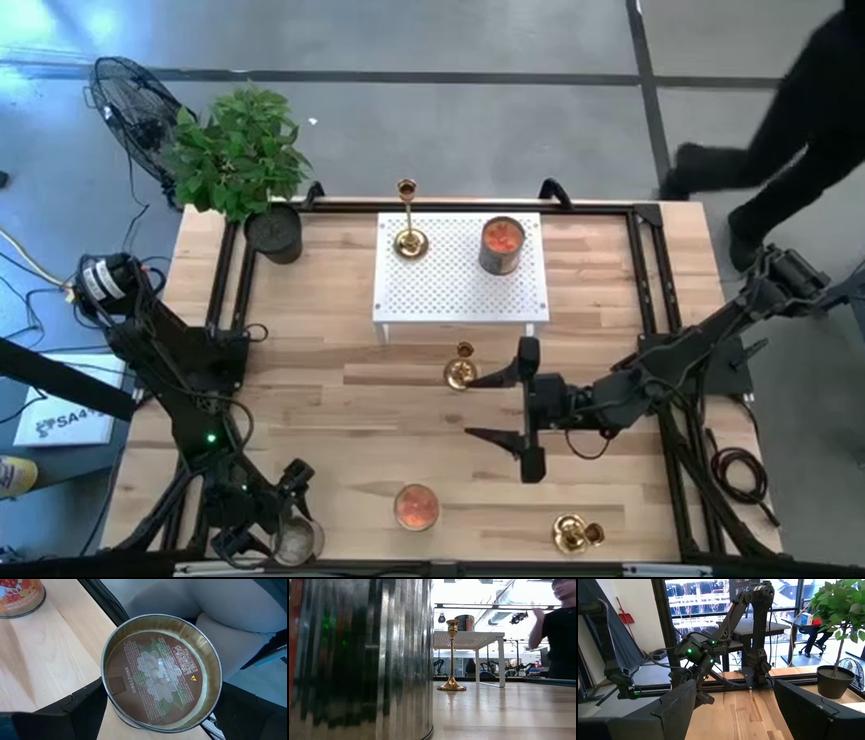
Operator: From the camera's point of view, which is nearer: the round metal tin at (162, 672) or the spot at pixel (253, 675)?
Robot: The round metal tin at (162, 672)
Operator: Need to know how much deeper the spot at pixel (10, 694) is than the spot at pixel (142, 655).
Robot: Approx. 4.1 cm
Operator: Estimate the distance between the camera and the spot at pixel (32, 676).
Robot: Approx. 15.5 cm
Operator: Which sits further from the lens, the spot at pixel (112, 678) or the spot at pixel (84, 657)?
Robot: The spot at pixel (84, 657)
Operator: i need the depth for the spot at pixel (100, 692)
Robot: Approx. 8.6 cm
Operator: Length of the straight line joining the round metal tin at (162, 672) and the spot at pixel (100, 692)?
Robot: Approx. 4.2 cm
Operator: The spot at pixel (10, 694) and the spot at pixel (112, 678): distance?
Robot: Approx. 12.7 cm
